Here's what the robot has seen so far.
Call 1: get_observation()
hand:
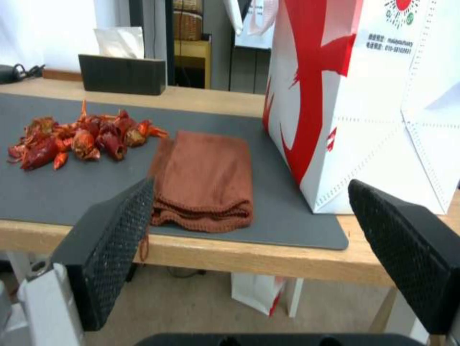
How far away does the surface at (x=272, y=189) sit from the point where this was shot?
33.8 centimeters
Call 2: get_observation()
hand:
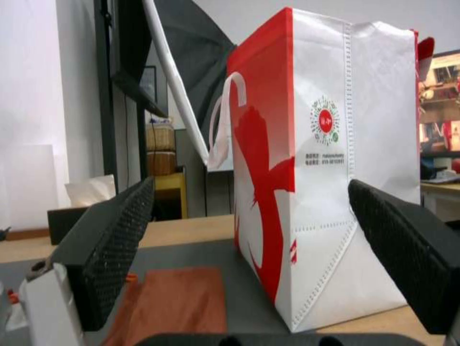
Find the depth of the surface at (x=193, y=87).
101.9 centimeters
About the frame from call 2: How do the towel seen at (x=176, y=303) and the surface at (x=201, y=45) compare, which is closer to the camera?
the towel seen at (x=176, y=303)
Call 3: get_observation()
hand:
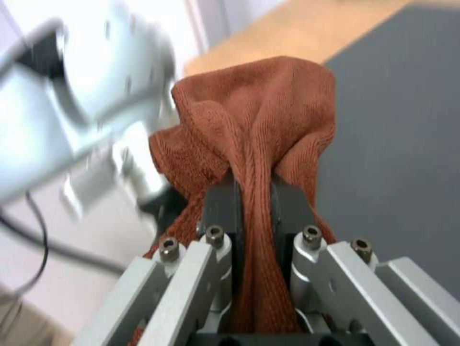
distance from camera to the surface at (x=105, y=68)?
21.5 centimeters
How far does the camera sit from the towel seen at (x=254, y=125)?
14.0 centimeters
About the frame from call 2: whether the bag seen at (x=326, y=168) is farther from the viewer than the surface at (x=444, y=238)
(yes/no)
yes
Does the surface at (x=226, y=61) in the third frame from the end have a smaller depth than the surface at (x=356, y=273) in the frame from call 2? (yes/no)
no
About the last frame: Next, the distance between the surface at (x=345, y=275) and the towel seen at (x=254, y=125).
8.8 centimeters
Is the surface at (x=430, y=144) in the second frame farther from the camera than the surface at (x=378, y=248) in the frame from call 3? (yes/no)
yes
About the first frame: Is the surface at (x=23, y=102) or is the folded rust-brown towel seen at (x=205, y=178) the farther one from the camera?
the surface at (x=23, y=102)
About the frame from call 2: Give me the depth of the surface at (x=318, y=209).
27.6 centimeters
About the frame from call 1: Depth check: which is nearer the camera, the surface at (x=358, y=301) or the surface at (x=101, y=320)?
the surface at (x=101, y=320)
